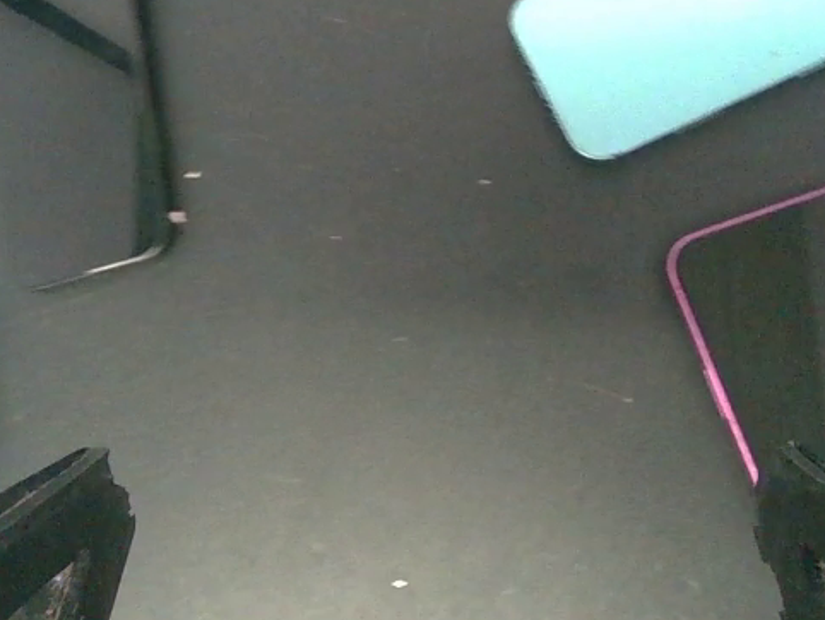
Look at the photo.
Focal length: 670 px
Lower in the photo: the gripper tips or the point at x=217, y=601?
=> the point at x=217, y=601
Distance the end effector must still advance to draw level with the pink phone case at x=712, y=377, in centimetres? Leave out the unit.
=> 10.5
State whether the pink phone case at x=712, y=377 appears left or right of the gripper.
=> right
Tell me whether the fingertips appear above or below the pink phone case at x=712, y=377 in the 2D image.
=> below
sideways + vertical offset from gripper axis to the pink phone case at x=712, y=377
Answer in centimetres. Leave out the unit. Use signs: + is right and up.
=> 8.8, -5.9
